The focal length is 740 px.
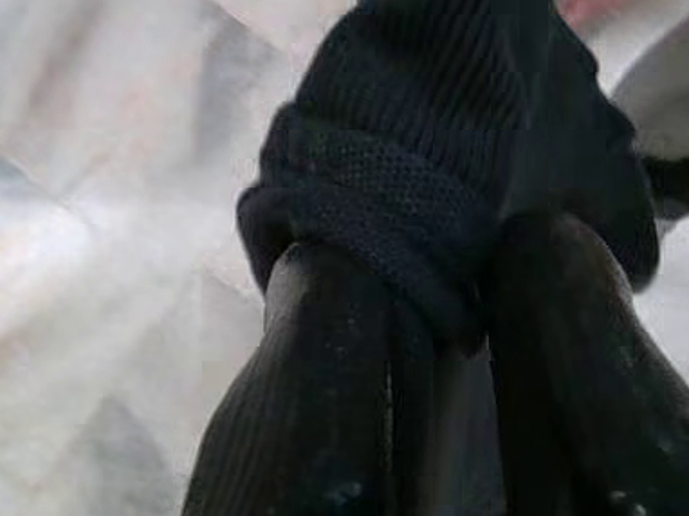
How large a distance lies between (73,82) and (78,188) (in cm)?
13.7

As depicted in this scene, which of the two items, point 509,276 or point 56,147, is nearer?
point 509,276

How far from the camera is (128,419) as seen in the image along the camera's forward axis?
829 mm

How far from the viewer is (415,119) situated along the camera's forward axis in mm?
89

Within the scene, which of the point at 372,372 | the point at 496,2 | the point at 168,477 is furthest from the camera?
the point at 168,477

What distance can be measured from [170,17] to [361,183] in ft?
2.956

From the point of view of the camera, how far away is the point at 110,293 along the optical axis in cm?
85.2

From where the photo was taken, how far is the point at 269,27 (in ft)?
2.968

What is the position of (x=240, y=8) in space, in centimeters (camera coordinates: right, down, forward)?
(-13.0, -31.5, 91.1)

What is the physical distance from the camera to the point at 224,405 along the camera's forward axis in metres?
0.069

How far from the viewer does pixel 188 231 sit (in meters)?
0.861

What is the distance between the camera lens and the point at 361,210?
8.6cm

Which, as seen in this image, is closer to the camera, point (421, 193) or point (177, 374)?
point (421, 193)

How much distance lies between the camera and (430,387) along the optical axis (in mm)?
81

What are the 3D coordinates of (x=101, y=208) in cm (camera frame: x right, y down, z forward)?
(-28.3, -5.9, 86.8)

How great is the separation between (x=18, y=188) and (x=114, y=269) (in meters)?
0.155

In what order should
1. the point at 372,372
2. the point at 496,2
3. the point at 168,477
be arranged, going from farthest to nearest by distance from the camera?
the point at 168,477
the point at 496,2
the point at 372,372

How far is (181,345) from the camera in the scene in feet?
2.753

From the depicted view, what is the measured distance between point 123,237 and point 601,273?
2.744 ft

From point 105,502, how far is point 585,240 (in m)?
0.833

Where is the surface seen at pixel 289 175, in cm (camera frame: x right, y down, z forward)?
(-0.7, -1.1, 9.7)

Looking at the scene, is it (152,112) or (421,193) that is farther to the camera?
(152,112)

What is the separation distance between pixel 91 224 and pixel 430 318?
2.765 feet
